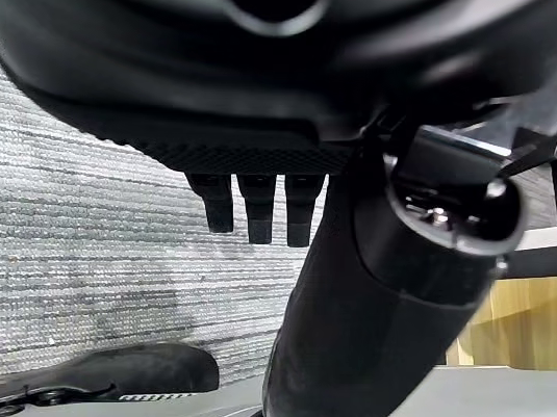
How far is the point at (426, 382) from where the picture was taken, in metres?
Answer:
0.12 metres
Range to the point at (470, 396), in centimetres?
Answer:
10 centimetres
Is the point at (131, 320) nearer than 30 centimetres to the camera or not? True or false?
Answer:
False
